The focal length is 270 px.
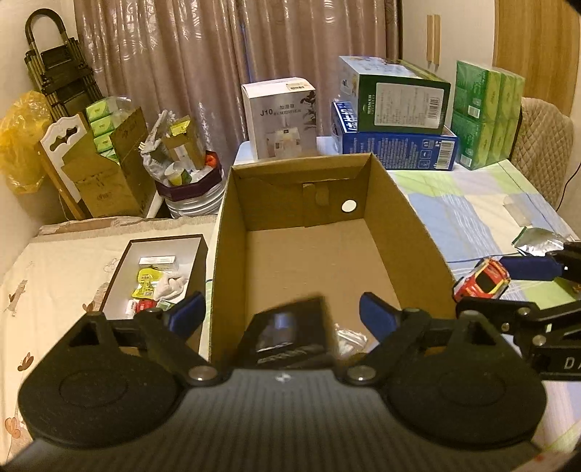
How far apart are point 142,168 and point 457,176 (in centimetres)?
116.6

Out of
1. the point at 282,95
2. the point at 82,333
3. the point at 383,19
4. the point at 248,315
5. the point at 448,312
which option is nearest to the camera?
the point at 82,333

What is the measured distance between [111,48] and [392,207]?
181.5cm

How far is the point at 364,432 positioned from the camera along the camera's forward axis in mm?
40

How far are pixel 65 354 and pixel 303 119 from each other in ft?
1.778

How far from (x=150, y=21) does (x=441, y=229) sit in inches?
65.51

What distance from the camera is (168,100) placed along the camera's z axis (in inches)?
54.68

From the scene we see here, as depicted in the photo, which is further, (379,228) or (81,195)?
(81,195)

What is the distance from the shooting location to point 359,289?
0.356 metres

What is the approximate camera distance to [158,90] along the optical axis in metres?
1.336

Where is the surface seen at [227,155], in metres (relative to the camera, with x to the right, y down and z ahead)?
(-0.347, -0.464, 1.633)

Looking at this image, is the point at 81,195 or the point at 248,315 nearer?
the point at 248,315

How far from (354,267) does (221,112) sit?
4.638 ft

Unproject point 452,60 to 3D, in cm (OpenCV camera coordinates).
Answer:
(62.5, -62.1, 69.9)

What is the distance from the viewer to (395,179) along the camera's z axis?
21.25 inches

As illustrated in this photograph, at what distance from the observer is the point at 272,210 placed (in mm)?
429

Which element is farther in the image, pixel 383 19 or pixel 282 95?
pixel 383 19

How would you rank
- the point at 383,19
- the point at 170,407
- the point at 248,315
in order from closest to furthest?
1. the point at 170,407
2. the point at 248,315
3. the point at 383,19

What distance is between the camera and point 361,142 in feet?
1.731

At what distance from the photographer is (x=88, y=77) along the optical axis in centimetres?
120.7

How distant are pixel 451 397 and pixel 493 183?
684mm

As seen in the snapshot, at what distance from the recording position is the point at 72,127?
0.972 meters

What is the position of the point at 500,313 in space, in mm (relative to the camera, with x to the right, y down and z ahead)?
(117, 45, 105)
